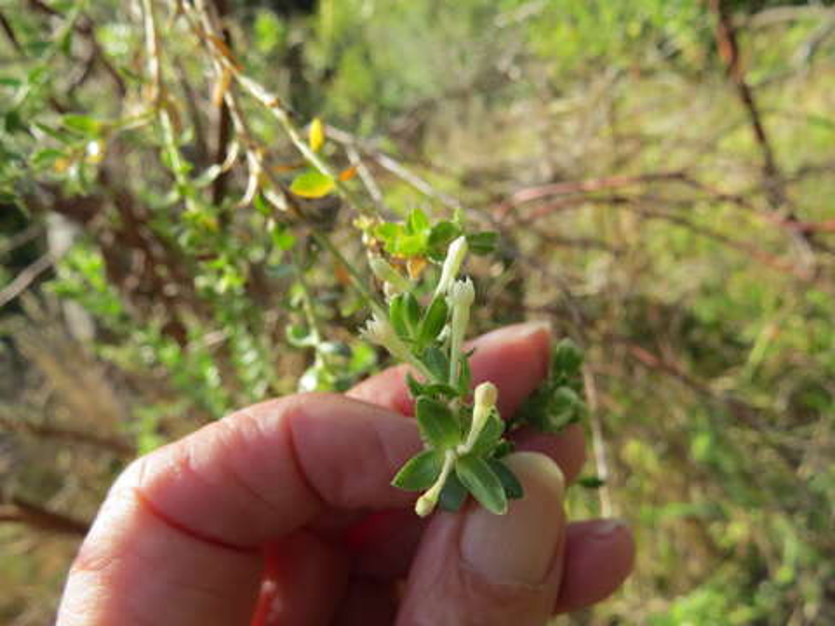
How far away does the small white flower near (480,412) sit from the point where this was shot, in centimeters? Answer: Depth: 13.7 cm.
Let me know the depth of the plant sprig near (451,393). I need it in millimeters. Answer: That's 139 mm.
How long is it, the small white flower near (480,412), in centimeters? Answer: I make the small white flower near (480,412) about 1.0 cm.
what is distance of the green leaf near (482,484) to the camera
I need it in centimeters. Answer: I'd estimate 13.9 cm.
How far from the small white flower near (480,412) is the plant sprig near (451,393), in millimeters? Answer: 5 mm or so.
